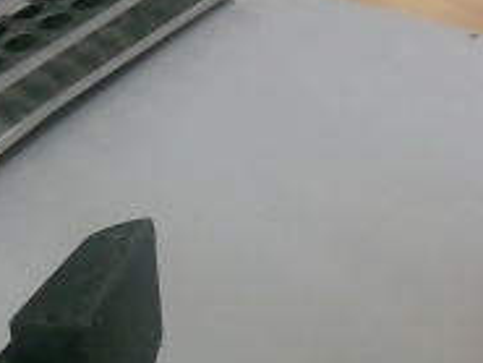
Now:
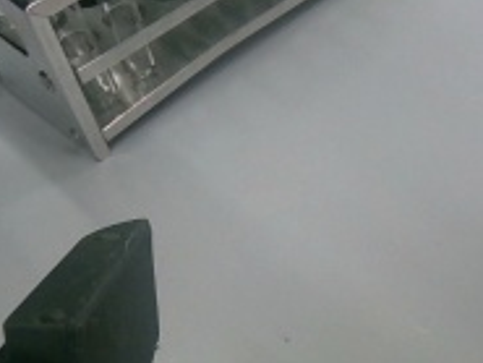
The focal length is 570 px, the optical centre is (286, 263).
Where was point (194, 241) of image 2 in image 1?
[23, 279]
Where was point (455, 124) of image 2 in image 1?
[252, 156]
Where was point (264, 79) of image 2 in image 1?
[89, 135]
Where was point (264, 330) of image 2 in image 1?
hidden
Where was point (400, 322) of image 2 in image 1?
[203, 322]
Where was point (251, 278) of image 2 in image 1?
hidden
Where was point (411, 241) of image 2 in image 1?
[213, 255]
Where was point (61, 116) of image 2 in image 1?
out of view
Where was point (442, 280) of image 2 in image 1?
[238, 283]
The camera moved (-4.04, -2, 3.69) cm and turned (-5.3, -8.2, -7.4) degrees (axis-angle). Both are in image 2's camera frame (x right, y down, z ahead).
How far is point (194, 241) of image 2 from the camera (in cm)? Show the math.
In image 1: (23, 279)
Lens distortion: small
Corrected for the turn = (23, 279) rotated by (5.3, 8.2, 7.4) degrees = (119, 200)
Shift in x = 119 - 194 = -75 px
Pixels from centre = 119 - 286 = -167 px
Depth = (focal length * move right - pixels from centre * move ahead) / shift = (570 * (-4.04) - (-167) * 3.69) / (-75) = (-2302.8 - (-616.23)) / (-75) = -1686.57 / (-75) = 22.5 cm
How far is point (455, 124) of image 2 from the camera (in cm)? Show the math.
In image 1: (252, 156)
Lens distortion: small
Corrected for the turn = (252, 156) rotated by (5.3, 8.2, 7.4) degrees = (352, 102)
Shift in x = 352 - 455 = -103 px
Pixels from centre = 352 - 286 = 66 px
Depth = (focal length * move right - pixels from centre * move ahead) / shift = (570 * (-4.04) - 66 * 3.69) / (-103) = (-2302.8 - 243.54) / (-103) = -2546.34 / (-103) = 24.7 cm
